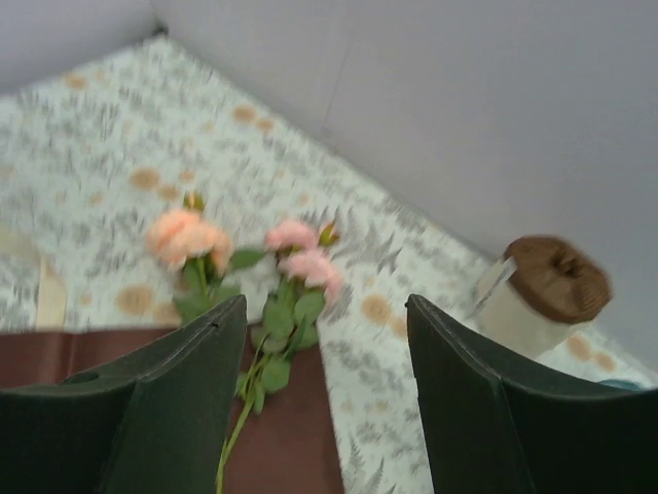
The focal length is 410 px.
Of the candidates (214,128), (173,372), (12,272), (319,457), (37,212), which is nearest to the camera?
(173,372)

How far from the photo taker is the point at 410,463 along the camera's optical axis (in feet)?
1.40

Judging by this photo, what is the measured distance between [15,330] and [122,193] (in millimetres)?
203

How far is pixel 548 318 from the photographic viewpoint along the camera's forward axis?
44.5cm

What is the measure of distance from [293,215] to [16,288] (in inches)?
13.09

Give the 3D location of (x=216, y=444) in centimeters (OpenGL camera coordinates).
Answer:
(-3.1, -5.3, -11.0)

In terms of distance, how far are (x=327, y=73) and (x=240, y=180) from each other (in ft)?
0.67

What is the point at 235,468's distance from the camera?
387 mm

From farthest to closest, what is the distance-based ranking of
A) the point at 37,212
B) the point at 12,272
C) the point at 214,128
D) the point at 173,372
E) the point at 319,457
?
the point at 214,128
the point at 37,212
the point at 12,272
the point at 319,457
the point at 173,372

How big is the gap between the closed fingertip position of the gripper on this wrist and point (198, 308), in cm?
31.4

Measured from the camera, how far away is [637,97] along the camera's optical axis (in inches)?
15.57

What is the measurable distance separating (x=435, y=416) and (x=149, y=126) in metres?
0.62

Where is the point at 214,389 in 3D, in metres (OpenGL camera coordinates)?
(-0.031, -0.037, -0.107)

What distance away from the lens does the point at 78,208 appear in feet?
1.65

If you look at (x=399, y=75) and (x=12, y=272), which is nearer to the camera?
(x=12, y=272)

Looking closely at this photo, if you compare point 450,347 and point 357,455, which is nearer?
point 450,347

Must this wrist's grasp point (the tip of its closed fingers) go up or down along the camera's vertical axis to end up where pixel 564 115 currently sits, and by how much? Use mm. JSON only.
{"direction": "up", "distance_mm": 170}

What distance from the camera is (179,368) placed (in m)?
0.08

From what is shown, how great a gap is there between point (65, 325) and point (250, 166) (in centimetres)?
31.7

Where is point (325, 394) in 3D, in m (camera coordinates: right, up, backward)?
(-0.004, -0.157, -0.443)

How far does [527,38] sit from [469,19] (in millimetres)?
67

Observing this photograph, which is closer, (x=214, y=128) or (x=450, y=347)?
(x=450, y=347)

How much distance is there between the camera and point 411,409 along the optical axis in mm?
458

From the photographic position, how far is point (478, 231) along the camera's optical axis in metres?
0.61

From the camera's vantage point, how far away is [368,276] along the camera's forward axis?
54.2 cm

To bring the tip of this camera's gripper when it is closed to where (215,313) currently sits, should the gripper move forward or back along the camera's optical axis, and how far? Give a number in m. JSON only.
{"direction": "back", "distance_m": 0.027}

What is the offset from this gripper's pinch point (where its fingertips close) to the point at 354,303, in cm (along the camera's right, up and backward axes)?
(3.3, -4.6, -36.6)
